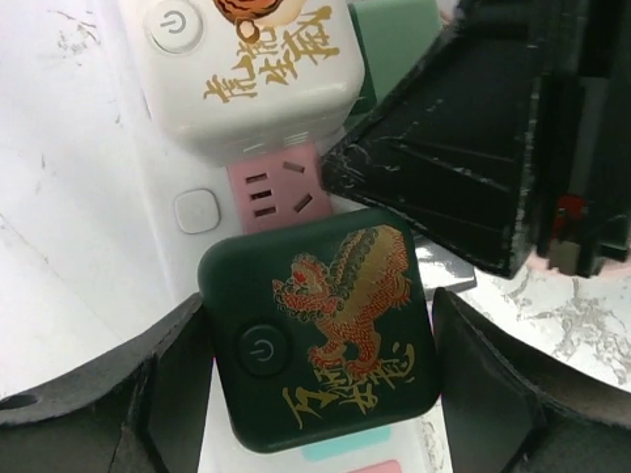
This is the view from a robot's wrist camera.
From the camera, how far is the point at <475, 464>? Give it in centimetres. 10.6 cm.
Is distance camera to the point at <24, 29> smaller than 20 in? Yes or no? yes
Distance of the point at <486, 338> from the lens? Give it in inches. That's 4.2 in.
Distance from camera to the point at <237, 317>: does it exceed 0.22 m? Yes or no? no
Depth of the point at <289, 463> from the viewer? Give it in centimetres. It's about 22.0 cm away.
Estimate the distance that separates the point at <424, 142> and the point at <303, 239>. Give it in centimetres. Straight line: 4.9 cm.
